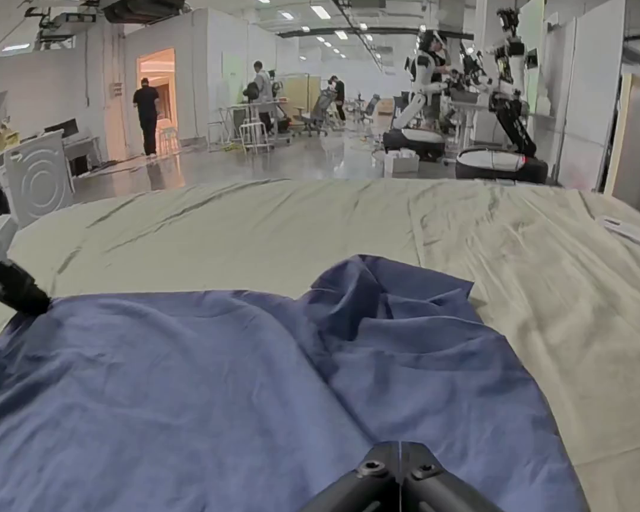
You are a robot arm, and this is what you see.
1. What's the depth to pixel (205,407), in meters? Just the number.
0.23
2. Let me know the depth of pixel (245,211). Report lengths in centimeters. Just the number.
65
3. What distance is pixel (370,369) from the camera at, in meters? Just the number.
0.23
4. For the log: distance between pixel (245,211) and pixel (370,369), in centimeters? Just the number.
49
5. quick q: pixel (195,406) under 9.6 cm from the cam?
No.
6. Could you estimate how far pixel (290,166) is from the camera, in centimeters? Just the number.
402
